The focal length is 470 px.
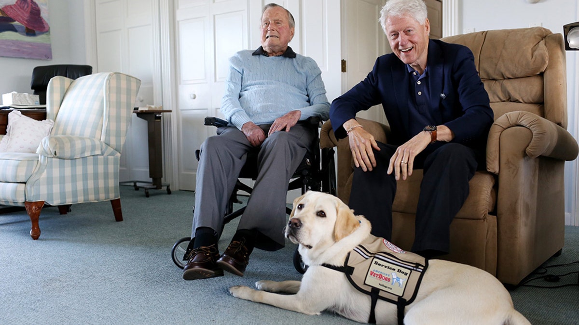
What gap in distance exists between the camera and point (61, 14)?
496cm

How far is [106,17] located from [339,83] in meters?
2.76

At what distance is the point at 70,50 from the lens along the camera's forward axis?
5.04m

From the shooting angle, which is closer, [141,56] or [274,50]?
[274,50]

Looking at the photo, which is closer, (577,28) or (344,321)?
(344,321)

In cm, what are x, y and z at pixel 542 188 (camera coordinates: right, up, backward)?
(95, -10, -177)

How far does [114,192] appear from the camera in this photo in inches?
115

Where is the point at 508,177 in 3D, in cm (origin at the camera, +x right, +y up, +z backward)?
(73, -5, -158)

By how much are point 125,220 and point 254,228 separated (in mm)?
1587

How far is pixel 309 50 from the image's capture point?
11.7 feet

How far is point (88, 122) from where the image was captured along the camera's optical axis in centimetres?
293

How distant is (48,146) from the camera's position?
2547 millimetres

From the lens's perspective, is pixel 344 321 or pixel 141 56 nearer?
pixel 344 321

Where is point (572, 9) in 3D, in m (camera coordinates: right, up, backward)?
(1.58, 0.86, -2.64)

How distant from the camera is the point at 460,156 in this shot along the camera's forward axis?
5.06 ft

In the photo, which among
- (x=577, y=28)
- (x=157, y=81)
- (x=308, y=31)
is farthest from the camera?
(x=157, y=81)

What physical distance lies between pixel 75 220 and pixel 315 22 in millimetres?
2163

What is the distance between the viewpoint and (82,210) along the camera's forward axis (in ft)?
11.3

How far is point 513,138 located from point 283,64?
1.16m

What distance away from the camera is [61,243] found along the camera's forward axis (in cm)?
241

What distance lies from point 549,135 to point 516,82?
641 millimetres

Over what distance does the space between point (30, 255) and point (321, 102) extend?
153cm

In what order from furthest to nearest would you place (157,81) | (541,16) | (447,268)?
(157,81) > (541,16) > (447,268)
